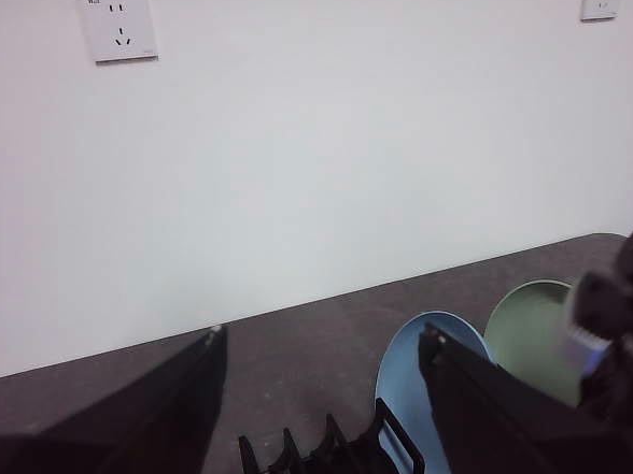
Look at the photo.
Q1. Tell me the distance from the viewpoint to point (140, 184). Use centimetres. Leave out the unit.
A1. 76.9

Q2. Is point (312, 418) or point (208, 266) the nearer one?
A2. point (312, 418)

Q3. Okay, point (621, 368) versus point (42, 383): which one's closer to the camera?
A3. point (621, 368)

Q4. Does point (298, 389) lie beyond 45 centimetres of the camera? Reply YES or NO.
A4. YES

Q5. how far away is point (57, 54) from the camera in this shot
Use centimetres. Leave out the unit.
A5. 66.9

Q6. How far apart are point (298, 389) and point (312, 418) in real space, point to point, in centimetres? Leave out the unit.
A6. 6.4

